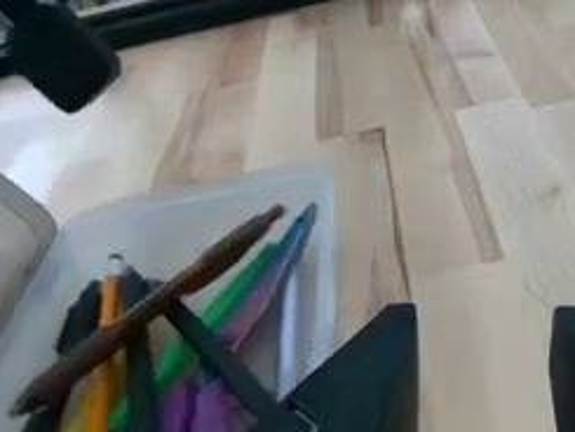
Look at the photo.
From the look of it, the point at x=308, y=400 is 76 millimetres from the camera.
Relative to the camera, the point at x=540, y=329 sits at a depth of 289 millimetres.
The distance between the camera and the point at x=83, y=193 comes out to 510 millimetres.
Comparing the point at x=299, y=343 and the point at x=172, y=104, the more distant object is the point at x=172, y=104.
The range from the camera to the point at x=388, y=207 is 392 millimetres.
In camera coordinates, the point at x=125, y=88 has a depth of 648 millimetres.
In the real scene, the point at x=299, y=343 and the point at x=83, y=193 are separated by 237 millimetres, point to point.
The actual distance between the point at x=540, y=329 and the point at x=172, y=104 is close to 379 millimetres.
